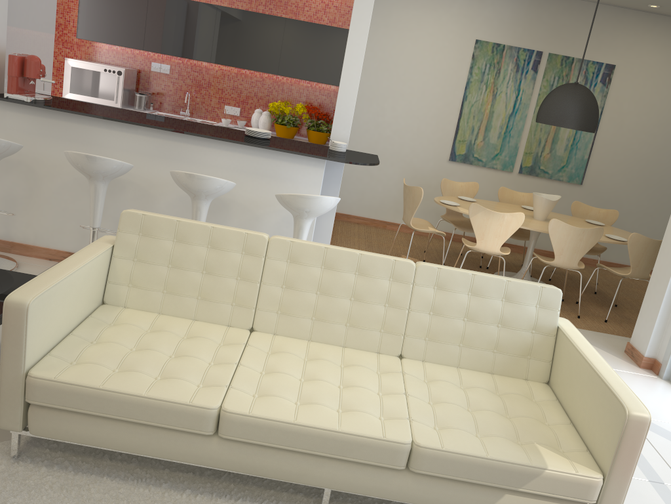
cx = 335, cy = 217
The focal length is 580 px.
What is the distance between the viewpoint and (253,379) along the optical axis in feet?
8.39

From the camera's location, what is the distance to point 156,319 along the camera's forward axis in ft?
9.62

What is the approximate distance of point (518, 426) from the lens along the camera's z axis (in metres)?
2.57

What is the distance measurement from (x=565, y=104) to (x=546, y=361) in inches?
136

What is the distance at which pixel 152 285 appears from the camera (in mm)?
3002

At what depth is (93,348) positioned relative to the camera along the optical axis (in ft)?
8.42

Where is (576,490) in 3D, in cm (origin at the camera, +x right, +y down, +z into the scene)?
(96, 109, 232)

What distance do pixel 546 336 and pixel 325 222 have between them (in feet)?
8.05

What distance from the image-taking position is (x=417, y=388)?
2737 millimetres

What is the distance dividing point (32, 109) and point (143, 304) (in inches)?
87.7

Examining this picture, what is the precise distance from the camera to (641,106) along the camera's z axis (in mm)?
7179

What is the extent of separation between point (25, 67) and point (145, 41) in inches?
111

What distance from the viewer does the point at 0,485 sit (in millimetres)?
2284

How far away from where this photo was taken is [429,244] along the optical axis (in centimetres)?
726

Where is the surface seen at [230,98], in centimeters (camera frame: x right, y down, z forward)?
(-133, -151, 733)

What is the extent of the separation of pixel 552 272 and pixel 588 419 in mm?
4722

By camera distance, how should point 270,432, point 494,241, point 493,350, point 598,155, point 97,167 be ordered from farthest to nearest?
1. point 598,155
2. point 494,241
3. point 97,167
4. point 493,350
5. point 270,432

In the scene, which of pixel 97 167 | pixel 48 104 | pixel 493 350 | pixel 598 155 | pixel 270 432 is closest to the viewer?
pixel 270 432

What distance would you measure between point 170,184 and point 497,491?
123 inches

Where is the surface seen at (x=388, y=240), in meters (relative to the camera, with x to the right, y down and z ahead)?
(0.64, 0.28, 7.08)

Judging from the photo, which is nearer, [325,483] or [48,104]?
[325,483]

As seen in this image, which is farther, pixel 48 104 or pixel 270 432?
pixel 48 104

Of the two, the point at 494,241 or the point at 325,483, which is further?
the point at 494,241
